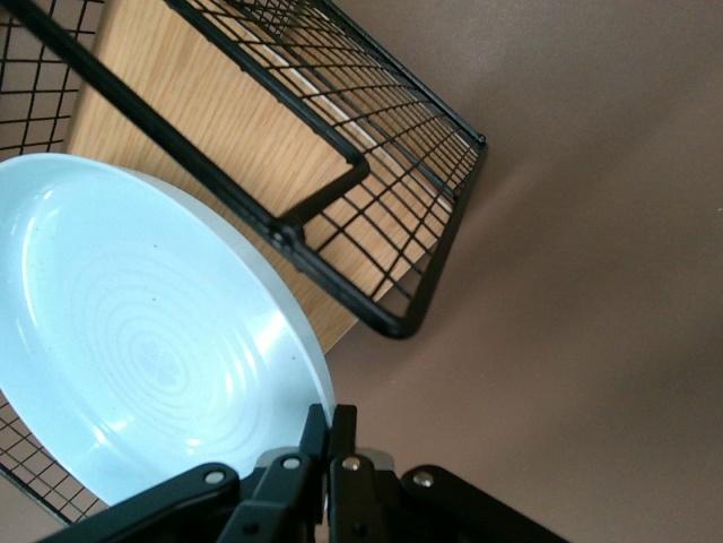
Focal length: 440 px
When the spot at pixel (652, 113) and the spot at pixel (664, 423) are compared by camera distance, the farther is the spot at pixel (664, 423).
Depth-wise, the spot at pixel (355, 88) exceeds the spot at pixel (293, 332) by 1.5 inches.
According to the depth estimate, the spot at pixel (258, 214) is 3.0 inches from the camera.
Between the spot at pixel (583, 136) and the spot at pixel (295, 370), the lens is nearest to the spot at pixel (295, 370).
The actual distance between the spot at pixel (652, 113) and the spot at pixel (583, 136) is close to 1.5 inches.
